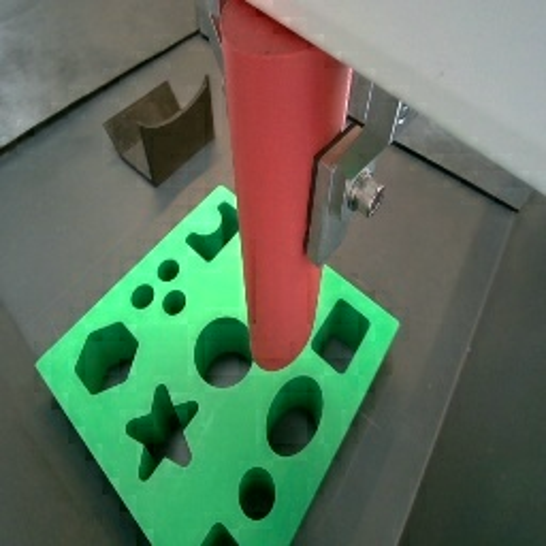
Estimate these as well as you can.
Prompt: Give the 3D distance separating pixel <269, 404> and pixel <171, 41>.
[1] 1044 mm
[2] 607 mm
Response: 2

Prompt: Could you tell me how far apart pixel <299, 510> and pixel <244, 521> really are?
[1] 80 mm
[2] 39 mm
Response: 2

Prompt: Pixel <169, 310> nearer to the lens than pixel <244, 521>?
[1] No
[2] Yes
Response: 1

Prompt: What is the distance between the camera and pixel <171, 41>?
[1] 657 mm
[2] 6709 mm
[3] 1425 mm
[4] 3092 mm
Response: 1

